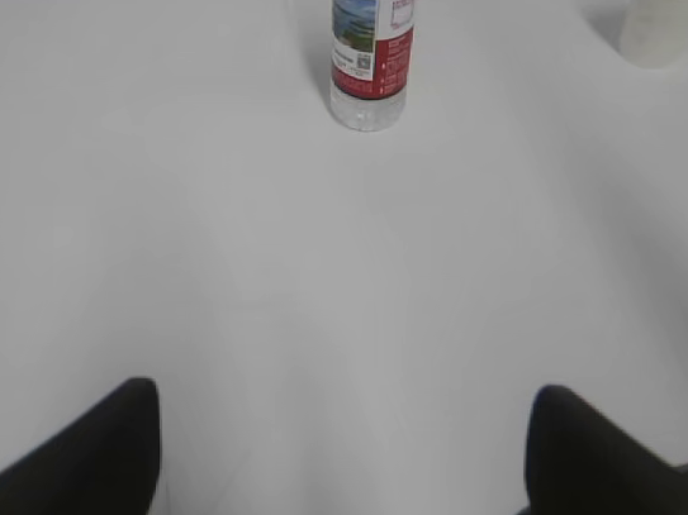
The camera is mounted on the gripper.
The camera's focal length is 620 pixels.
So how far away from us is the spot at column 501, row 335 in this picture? The camera is 379 millimeters from the spot at column 501, row 335.
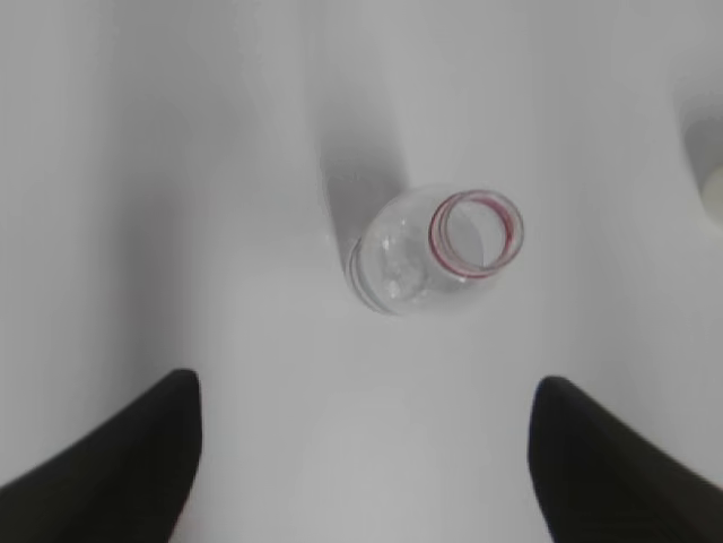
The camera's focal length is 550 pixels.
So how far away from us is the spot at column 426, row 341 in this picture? The camera is 404 millimeters from the spot at column 426, row 341.
